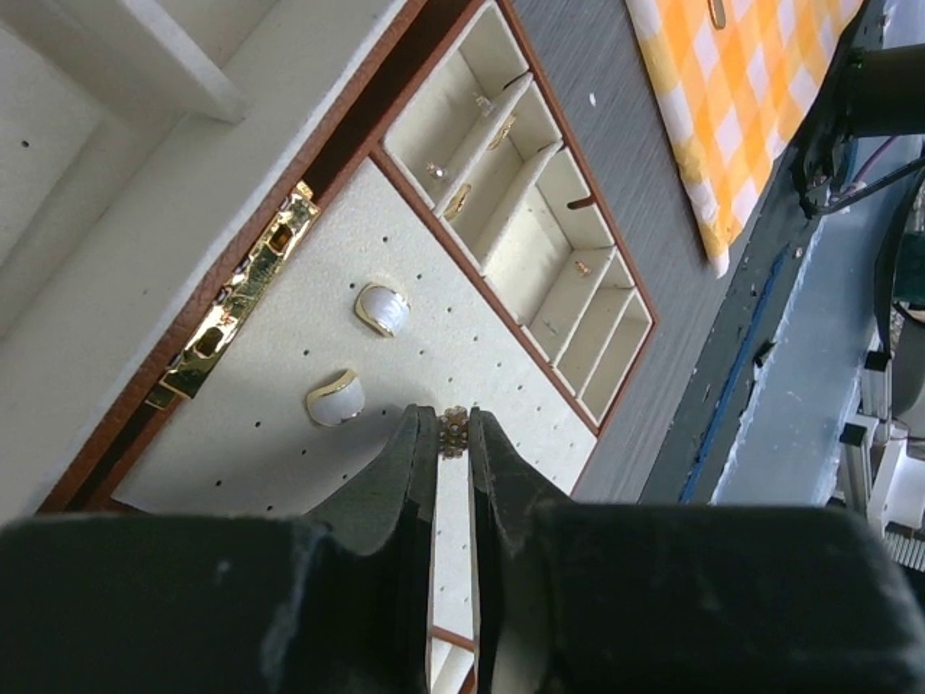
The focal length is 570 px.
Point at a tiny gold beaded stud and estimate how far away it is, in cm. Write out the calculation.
Location: (454, 430)
Edge pixels: (453, 407), (453, 457)
Apparent span = 457 − 407 = 50 px
Physical span ≈ 1.4 cm
Depth = focal length × physical span / apparent span = 570 × 1.4 / 50 = 16.0 cm
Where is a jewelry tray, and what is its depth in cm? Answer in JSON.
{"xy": [477, 347], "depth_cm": 16.7}
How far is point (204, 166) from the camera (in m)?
0.085
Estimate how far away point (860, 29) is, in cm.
43.9
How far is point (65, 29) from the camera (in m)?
0.097
